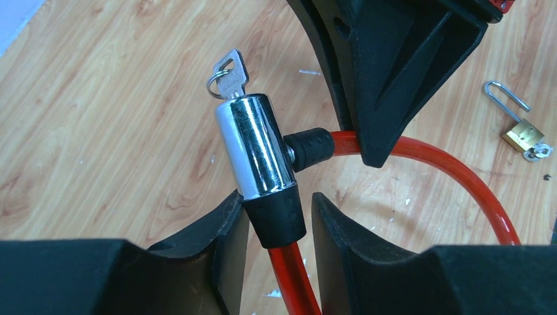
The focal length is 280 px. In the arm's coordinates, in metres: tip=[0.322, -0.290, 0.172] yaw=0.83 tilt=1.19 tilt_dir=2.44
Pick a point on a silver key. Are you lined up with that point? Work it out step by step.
Silver key: at (230, 78)
Spot straight below the gripper: (282, 195)
Error right in the image: about -0.017 m
Error up in the image: about 0.040 m
Image right, in the arm's axes = (cos(yaw), sin(yaw)) = (cos(0.83), sin(0.83)) = (0.675, 0.738)
Image up, in the arm's axes = (-sin(yaw), cos(yaw)) = (-0.738, 0.675)
Move = error right * image right + error up * image up = -0.017 * (0.675, 0.738) + 0.040 * (-0.738, 0.675) = (-0.041, 0.014) m
Goal = tip + move = (0.322, -0.290) + (-0.041, 0.014) = (0.281, -0.276) m
Length of the move = sqrt((-0.041)^2 + 0.014^2) = 0.043 m
Lined up (within 0.02 m)? 0.043 >= 0.02, so no
